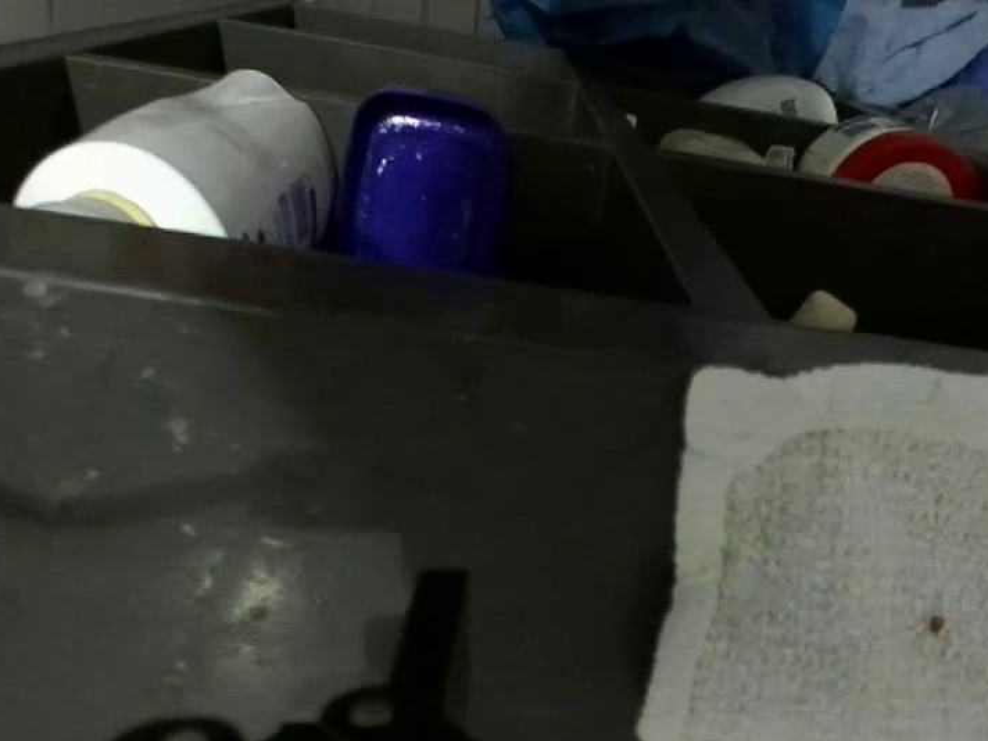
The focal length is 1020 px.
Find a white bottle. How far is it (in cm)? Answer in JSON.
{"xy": [206, 164], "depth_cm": 31.1}
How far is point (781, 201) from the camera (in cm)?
48.5
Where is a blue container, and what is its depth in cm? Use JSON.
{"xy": [428, 161], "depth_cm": 45.0}
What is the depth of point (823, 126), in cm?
72.6
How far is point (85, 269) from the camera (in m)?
0.185
